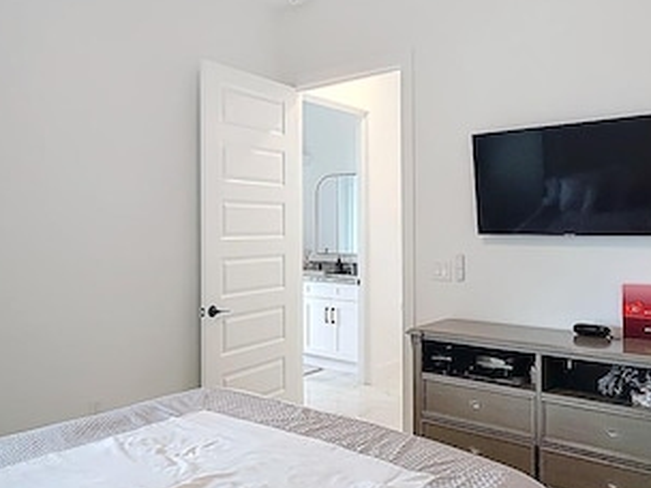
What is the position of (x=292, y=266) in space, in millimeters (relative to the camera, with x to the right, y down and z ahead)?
(-231, 142, 3975)

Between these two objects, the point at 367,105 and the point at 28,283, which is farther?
the point at 367,105

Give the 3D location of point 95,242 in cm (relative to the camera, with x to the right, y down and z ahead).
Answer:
(-117, -1, 299)

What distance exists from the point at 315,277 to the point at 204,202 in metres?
2.52

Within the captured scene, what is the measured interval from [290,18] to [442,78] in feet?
4.10

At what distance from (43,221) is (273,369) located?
1686 millimetres

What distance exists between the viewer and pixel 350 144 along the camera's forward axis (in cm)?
593

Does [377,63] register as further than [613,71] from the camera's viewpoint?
Yes

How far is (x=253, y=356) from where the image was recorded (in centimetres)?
367

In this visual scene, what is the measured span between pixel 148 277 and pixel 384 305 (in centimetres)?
266

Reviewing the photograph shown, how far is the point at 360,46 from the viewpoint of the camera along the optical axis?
3680mm

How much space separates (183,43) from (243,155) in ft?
2.37

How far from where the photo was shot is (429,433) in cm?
297

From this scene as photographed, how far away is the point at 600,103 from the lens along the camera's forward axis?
2.89 m

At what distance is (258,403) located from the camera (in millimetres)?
2233

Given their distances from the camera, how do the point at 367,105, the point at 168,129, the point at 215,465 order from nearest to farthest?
the point at 215,465
the point at 168,129
the point at 367,105

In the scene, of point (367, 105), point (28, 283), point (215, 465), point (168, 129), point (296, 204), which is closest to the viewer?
point (215, 465)

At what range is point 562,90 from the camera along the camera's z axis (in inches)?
118

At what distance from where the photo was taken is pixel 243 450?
1.79 meters

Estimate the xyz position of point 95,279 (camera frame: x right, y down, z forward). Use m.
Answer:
(-1.17, 0.17, 2.99)

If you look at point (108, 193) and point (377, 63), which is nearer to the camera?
point (108, 193)

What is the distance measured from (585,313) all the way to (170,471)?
2136mm

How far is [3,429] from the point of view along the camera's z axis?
8.66 ft
